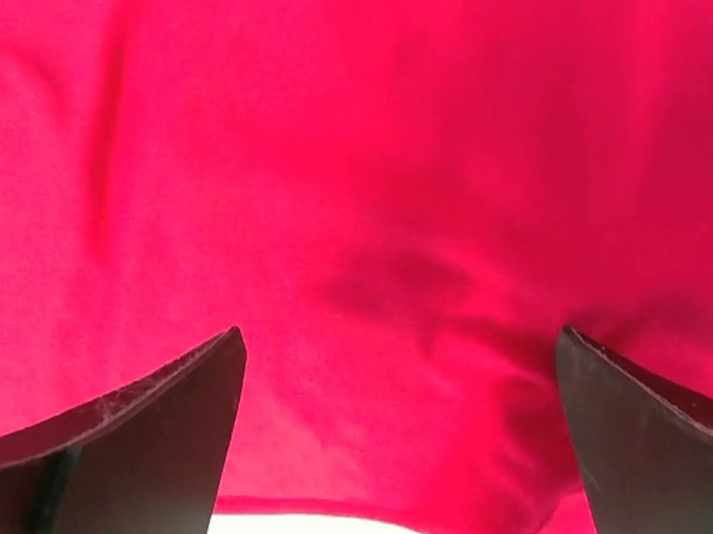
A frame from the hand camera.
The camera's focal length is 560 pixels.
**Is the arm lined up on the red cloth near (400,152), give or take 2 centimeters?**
no

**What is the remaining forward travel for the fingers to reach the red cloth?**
3.6 centimeters

